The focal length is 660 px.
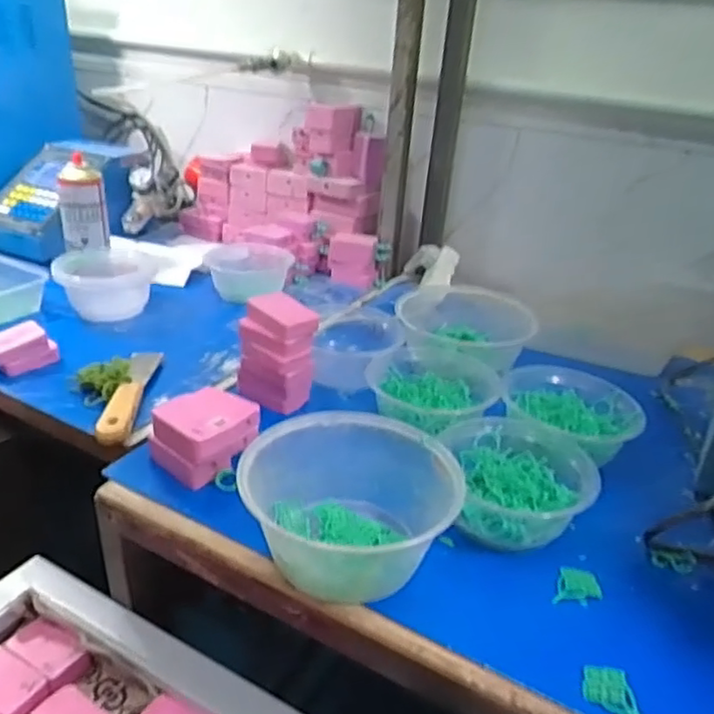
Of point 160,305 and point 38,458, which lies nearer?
point 38,458

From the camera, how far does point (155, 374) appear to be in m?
0.779

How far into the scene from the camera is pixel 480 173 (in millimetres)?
1037

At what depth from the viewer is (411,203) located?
104.8 cm

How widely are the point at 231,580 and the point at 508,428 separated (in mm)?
283

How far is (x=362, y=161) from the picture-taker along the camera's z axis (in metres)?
1.064

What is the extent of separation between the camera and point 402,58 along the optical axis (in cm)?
93.6

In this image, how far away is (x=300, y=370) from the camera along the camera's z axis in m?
0.679

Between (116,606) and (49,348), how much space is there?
1.031 feet

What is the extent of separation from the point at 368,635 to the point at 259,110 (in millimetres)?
978

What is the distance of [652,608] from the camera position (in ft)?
1.671

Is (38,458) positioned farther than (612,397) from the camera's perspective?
Yes

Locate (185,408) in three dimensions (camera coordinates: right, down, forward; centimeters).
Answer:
(-15.5, 4.6, 58.5)

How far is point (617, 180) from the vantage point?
0.984 meters

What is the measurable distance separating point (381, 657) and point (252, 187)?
87.3 centimetres

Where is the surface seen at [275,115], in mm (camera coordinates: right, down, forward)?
(-146, -427, 1169)

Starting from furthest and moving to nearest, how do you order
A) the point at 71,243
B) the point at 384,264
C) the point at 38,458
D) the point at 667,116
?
the point at 384,264 → the point at 71,243 → the point at 667,116 → the point at 38,458

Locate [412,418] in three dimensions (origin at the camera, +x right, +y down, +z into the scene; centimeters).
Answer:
(5.5, 6.2, 65.1)

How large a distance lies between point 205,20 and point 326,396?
2.673 feet

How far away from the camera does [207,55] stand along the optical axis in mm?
1204

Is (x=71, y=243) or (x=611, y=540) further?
(x=71, y=243)

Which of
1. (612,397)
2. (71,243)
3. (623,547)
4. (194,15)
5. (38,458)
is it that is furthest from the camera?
(194,15)

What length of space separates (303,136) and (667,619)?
861 mm
